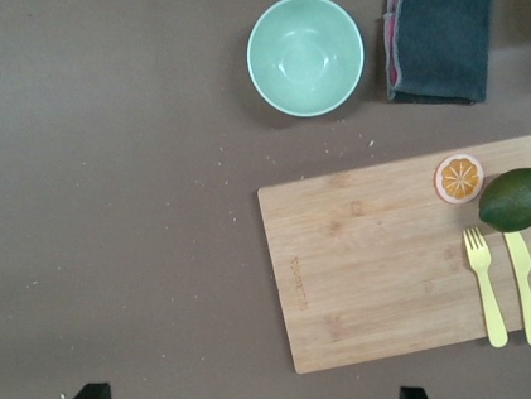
Query: If you stood in front of the camera facing into its lens, which hand would be on the side of the avocado: left or right?
Result: left
Query: Assuming grippers parked at each side edge of the image and the closer one picks things up, will the left gripper pick up the avocado?
Result: no
